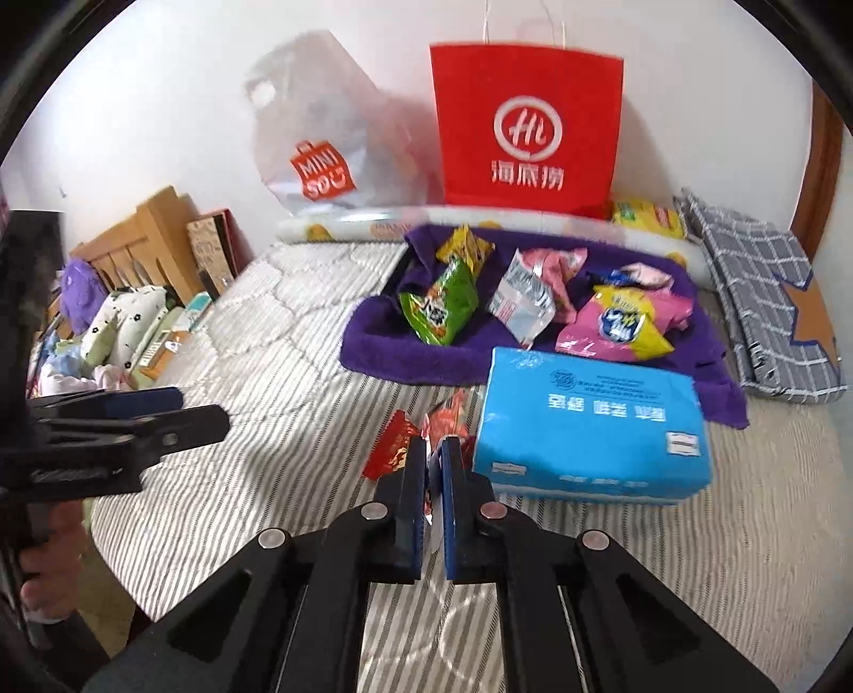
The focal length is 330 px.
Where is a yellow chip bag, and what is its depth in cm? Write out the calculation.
Pixel: (463, 244)
Edges: (448, 238), (483, 265)
Span in the image = √((483 - 448)² + (265 - 238)²) = 44 px
True span ≈ 4.6 cm
Depth = focal length · true span / span in the image = 330 · 4.6 / 44 = 34.5 cm
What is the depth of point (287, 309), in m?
0.363
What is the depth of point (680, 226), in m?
0.366
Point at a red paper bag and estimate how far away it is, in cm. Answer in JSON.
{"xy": [528, 119], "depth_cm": 30.2}
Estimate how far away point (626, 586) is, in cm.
4.8
